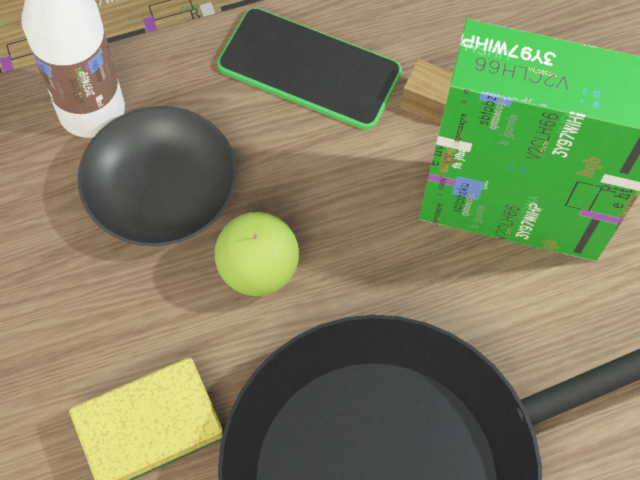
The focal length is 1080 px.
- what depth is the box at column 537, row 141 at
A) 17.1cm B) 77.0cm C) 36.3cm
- B
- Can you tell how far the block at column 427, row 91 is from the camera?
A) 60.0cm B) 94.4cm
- B
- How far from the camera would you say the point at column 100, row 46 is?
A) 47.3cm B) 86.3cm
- B
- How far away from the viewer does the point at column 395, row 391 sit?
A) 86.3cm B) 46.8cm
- A
